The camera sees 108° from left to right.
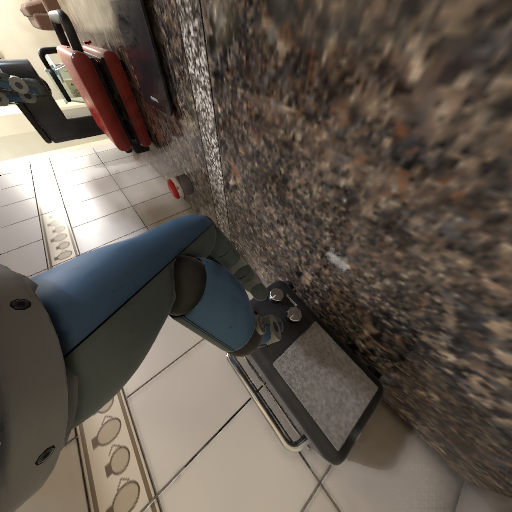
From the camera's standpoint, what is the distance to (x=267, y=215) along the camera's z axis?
0.342m

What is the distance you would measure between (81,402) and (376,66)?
25.4 cm

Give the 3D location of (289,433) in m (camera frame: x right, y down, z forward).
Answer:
(0.058, 0.308, 0.321)

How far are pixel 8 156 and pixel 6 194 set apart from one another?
1.586 m

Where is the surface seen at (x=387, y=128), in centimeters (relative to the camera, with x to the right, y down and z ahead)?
(10.6, -10.3, 14.9)

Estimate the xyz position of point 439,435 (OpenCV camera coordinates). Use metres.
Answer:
(0.277, 0.271, 0.279)

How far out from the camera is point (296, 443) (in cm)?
27.7

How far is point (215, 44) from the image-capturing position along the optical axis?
240 mm

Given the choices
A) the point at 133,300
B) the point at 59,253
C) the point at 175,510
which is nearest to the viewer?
the point at 133,300

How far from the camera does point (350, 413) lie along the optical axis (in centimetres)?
27.0

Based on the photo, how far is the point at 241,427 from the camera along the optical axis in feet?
1.067

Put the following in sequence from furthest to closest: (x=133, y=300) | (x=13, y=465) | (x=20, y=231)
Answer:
(x=20, y=231), (x=133, y=300), (x=13, y=465)

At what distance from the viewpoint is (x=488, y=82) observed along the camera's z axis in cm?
10.5

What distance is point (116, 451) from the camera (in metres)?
0.305

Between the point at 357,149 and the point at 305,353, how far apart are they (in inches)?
11.63

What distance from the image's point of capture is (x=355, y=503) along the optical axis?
27.5cm

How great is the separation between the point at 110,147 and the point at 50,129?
308mm

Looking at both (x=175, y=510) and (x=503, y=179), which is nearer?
(x=503, y=179)

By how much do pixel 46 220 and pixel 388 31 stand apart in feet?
3.230

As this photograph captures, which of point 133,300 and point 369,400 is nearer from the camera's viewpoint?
point 133,300

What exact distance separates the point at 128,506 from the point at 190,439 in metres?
0.102

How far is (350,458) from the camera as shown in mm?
304
